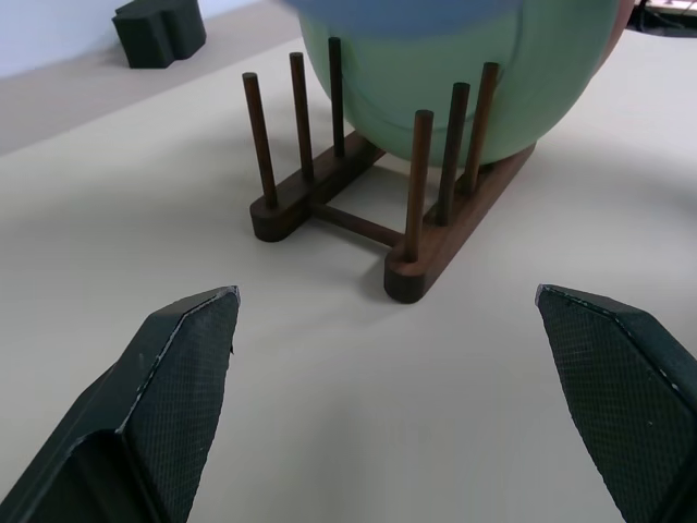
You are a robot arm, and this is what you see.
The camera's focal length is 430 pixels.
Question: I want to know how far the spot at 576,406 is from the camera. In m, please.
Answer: 0.087m

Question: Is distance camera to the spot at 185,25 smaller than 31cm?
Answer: no

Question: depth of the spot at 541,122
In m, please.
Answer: 0.234m

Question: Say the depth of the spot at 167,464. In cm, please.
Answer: 6.5cm

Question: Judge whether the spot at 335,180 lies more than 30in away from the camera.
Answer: no

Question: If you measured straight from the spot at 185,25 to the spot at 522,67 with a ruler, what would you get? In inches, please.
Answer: 18.5in

